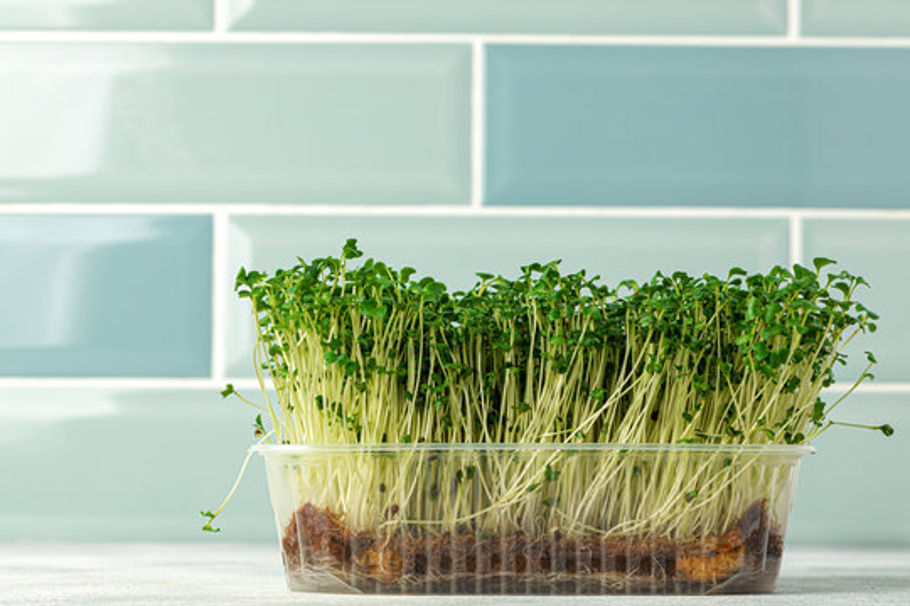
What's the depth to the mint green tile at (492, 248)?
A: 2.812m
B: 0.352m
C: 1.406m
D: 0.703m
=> D
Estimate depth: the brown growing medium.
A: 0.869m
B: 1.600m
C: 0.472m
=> C
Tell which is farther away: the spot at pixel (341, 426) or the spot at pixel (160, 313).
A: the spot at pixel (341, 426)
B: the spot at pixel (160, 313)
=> B
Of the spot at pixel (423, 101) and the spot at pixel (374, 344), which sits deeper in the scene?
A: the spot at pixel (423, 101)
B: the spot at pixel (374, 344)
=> A
